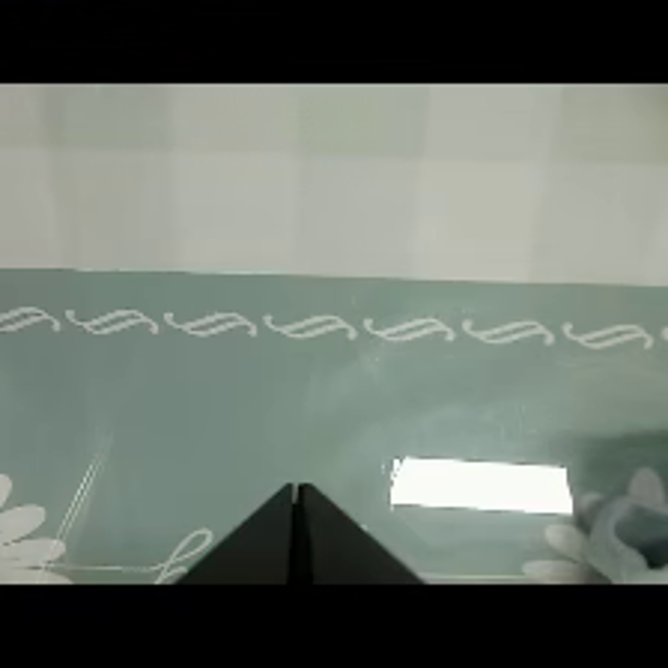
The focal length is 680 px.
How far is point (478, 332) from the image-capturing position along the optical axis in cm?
25.6

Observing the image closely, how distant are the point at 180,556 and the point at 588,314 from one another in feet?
0.656

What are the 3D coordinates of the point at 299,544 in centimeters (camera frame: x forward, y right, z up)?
(17.9, 0.3, -4.5)

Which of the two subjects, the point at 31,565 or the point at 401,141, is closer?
the point at 401,141

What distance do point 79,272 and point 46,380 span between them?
49mm

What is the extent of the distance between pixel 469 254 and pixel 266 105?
0.283 ft

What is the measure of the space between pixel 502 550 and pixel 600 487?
0.166 ft

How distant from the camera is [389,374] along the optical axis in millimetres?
265

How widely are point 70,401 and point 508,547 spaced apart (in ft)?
0.655

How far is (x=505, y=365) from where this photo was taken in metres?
0.262

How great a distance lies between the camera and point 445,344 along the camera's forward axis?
0.848 feet

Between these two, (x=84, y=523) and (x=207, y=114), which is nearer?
(x=207, y=114)

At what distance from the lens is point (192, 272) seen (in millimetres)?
245

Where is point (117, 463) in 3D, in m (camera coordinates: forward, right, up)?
(0.287, -0.072, -0.039)

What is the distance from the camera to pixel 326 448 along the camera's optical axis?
28.2 cm

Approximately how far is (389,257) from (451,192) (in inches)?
1.19

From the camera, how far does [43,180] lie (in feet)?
0.750

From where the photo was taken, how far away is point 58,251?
0.788 feet

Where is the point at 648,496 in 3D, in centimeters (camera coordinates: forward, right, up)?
(28.4, 14.8, -5.2)

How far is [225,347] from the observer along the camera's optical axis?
10.22 inches
